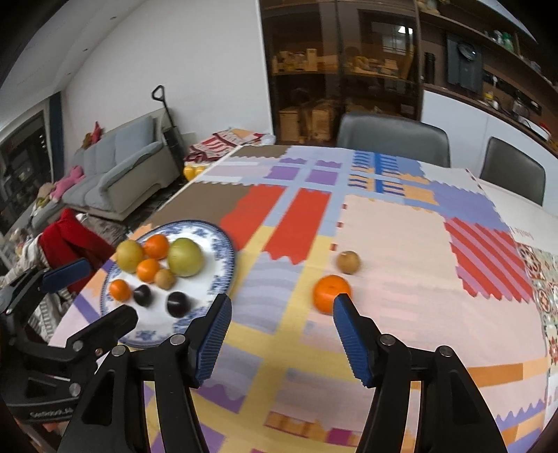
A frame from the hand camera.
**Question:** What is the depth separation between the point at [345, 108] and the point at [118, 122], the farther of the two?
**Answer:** About 0.823 m

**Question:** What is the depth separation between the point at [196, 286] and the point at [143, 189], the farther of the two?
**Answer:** About 1.349 m

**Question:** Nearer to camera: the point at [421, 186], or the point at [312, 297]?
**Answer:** The point at [312, 297]

